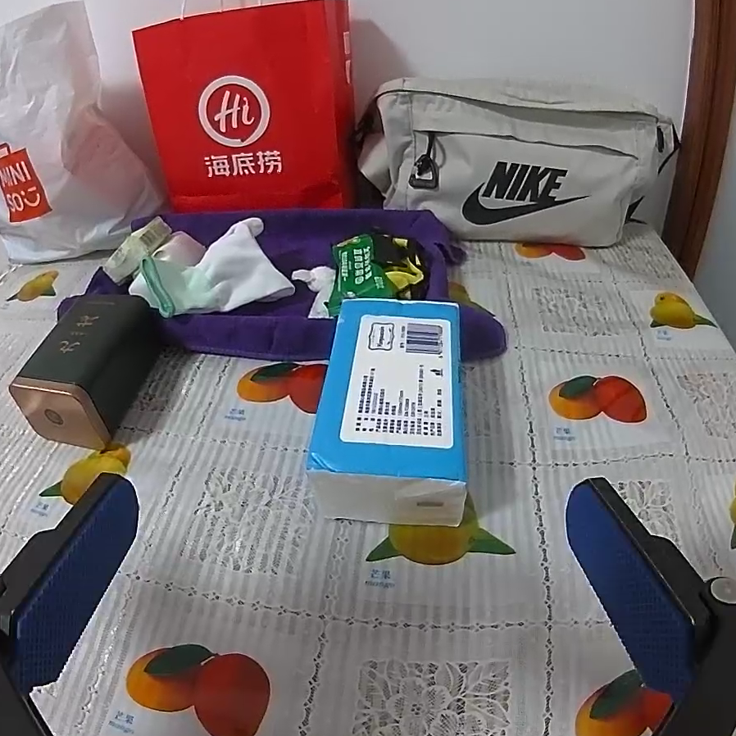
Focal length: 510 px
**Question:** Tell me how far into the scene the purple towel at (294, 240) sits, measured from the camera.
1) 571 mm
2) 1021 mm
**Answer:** 1) 571 mm

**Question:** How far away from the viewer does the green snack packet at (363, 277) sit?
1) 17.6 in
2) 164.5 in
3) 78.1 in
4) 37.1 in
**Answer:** 1) 17.6 in

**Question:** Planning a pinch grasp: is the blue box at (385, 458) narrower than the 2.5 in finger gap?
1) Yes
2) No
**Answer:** 2) No

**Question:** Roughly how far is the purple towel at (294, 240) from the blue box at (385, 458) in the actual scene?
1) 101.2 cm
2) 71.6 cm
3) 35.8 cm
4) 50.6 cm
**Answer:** 3) 35.8 cm

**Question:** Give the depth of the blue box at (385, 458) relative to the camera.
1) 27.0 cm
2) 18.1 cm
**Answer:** 1) 27.0 cm

